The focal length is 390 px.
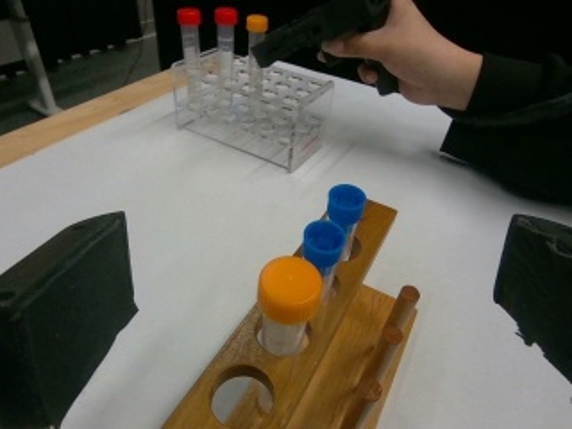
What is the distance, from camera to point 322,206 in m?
0.360

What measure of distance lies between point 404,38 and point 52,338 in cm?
36.3

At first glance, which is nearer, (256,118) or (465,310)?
(465,310)

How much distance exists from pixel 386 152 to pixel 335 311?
1.015 feet

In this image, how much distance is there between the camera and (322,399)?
20.9 centimetres

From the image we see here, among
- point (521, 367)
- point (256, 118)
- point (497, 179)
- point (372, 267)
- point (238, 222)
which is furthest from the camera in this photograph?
point (497, 179)

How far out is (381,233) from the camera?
8.25 inches

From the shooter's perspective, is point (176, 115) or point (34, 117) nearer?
point (176, 115)

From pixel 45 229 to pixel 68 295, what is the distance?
289 millimetres

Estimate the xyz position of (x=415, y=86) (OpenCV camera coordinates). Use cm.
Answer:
(12.4, -12.2, 37.3)

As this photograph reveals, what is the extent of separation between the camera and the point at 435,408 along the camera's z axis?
0.740 feet

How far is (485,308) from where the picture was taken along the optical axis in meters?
0.284

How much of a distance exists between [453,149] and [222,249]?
27.1 cm

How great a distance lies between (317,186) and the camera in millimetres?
382

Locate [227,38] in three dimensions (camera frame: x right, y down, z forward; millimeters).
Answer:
(-59, -178, 390)

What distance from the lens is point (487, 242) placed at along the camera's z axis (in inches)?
13.39

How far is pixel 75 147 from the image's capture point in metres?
0.405

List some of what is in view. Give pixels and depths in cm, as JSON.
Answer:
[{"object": "orange cap", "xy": [288, 299], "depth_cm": 12.1}]
